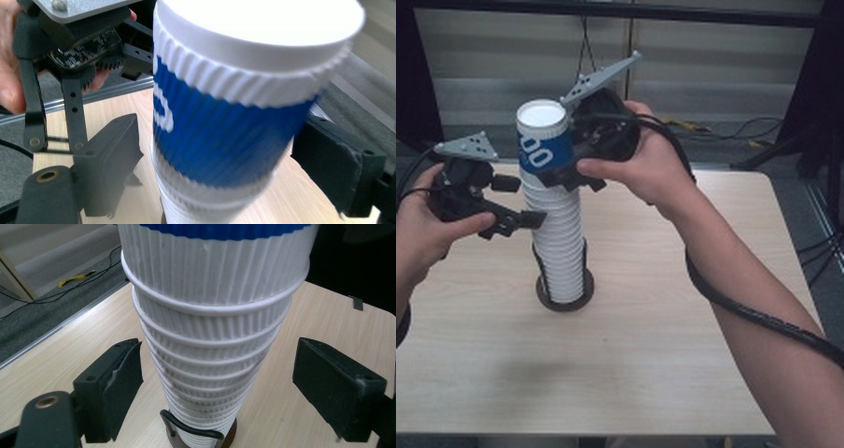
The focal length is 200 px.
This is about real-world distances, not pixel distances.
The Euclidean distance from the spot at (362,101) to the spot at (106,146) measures 1850 millimetres.
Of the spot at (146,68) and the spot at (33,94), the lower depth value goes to the spot at (33,94).
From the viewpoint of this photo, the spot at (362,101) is 1456 millimetres away.
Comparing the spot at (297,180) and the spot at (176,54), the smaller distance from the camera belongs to the spot at (176,54).
